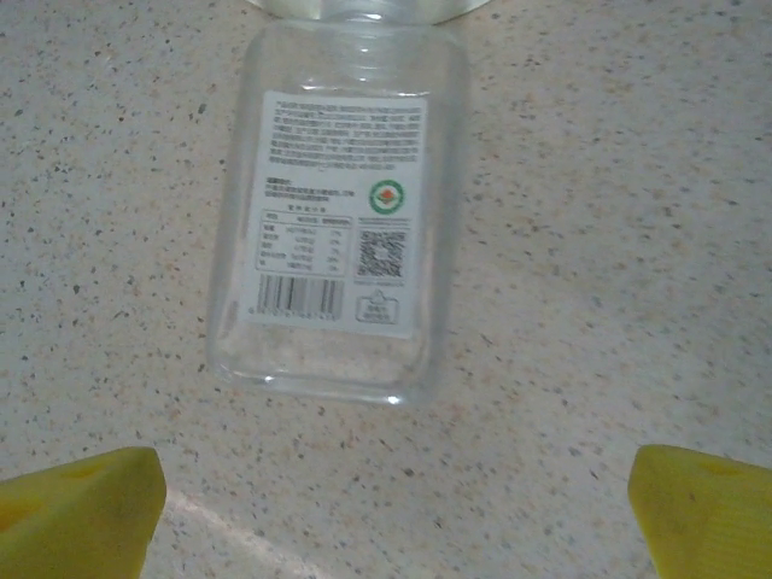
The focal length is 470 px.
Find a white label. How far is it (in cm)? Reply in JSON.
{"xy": [333, 234], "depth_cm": 16.5}
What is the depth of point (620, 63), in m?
0.216
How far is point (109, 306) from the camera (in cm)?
21.9
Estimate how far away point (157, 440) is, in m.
0.211
